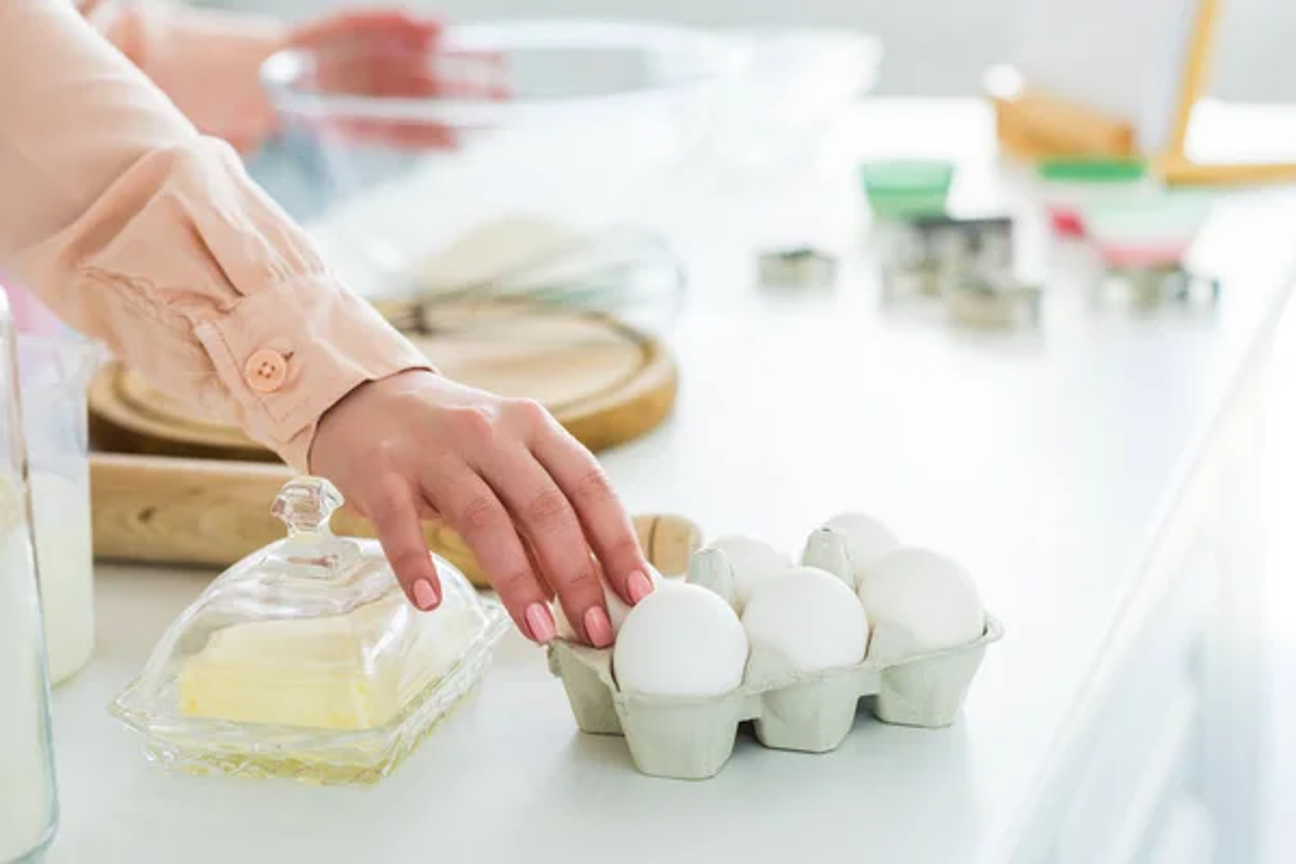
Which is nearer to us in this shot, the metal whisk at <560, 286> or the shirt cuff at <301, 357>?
the shirt cuff
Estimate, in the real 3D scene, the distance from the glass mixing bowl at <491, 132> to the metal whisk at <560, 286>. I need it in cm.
10.6 centimetres
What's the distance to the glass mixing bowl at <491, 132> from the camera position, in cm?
146.2 centimetres
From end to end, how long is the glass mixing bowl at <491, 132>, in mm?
236 millimetres
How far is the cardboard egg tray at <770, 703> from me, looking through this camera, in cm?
101.2 centimetres
